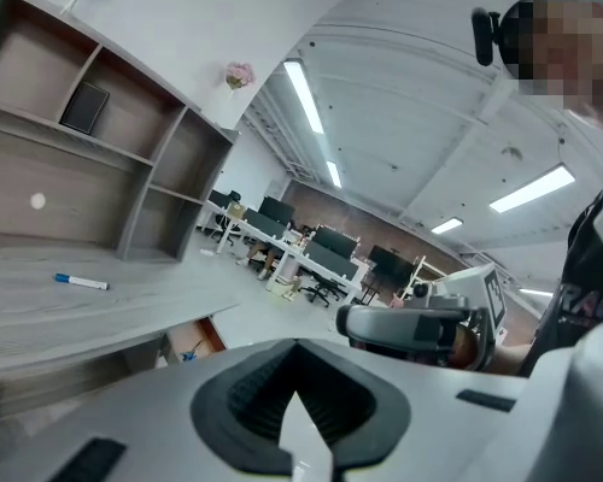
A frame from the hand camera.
If I'm looking through this camera, how far away is the point at (421, 223)? Report lengths in feet. Reply in plain English. -> Measured from the camera, the point at (421, 223) is 13.6 feet away.
What's the distance to the point at (129, 304) from the camera position? Report lengths in feet. Reply in plain English. -> The photo places the point at (129, 304) at a depth of 1.1 feet.
Depth of the point at (273, 152) from the viewer? Report lengths in feet. Reply in plain English. -> The estimated depth of the point at (273, 152) from the camera is 15.7 feet.
Depth reading at the point at (397, 180)? Report lengths in feet. Reply in plain English. -> The distance between the lens and the point at (397, 180) is 10.8 feet.
What distance is there between the point at (397, 180) and the point at (135, 142)? Report lengths in feet. Reply in plain English. -> The point at (135, 142) lies at a distance from the point at (397, 180) of about 12.6 feet.
Which is the closer of the two, the point at (135, 142) or the point at (332, 265)? Reply in plain English. -> In the comparison between the point at (135, 142) and the point at (332, 265), the closer to the camera is the point at (135, 142).
Please determine how far apart the point at (129, 304) and the point at (421, 223) are. Report lengths in feet. Reply in plain English. -> The real-world distance between the point at (129, 304) and the point at (421, 223) is approximately 16.9 feet.
